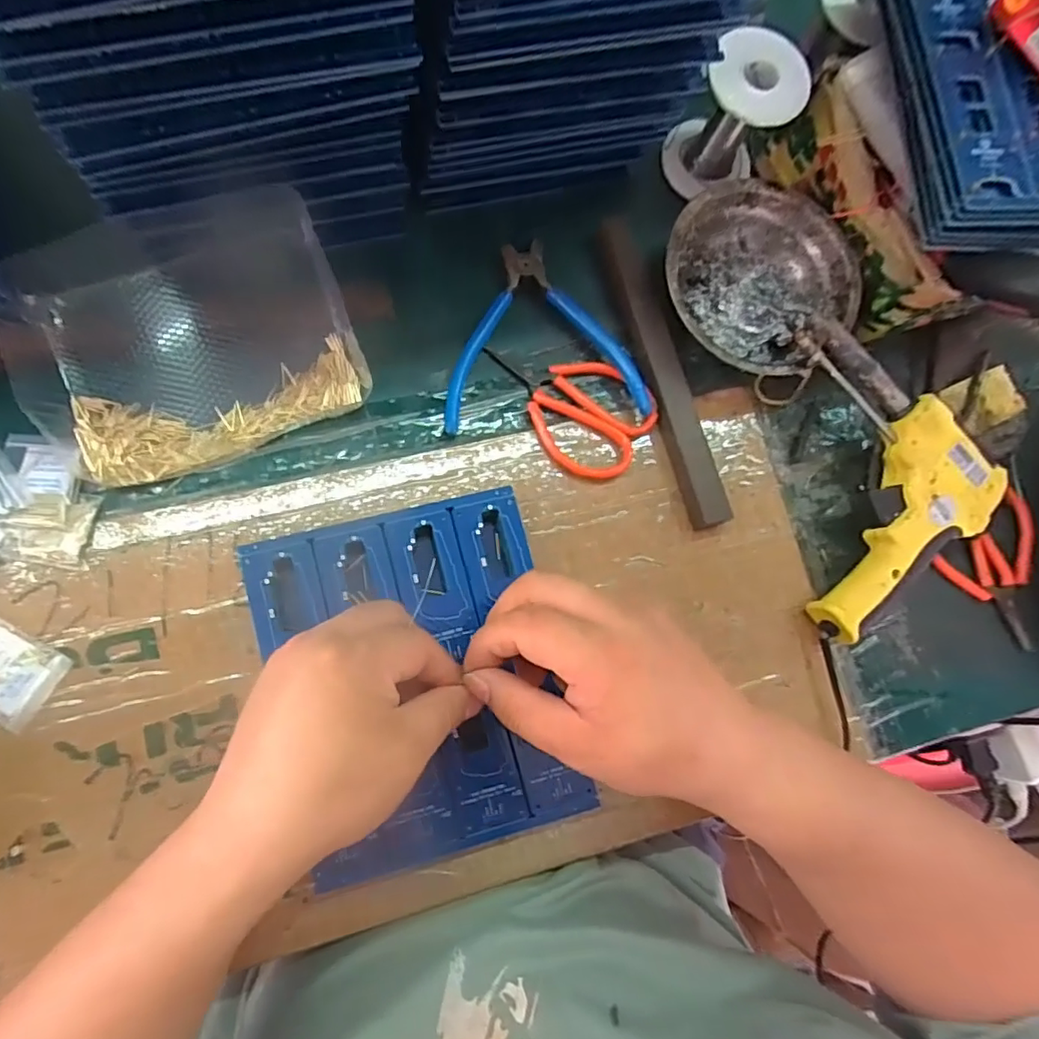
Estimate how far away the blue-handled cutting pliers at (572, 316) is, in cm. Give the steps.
Edge pixels: (445, 403), (655, 403)
Physical size parallel to the image plane ≈ 13.7 cm
Size in the image = 655 - 445 = 210 px
Focal length ≈ 580 px
Distance = focal length * physical size / size in the image = 580 * 13.7 / 210 = 37.8 cm
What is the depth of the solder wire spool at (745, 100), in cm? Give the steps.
Edge pixels: (777, 31), (685, 201)
Physical size parallel to the image plane ≈ 12.9 cm
Size in the image = sqrt((777 - 685)^2 + (201 - 31)^2) = 193 px
Distance = focal length * physical size / size in the image = 580 * 12.9 / 193 = 38.8 cm
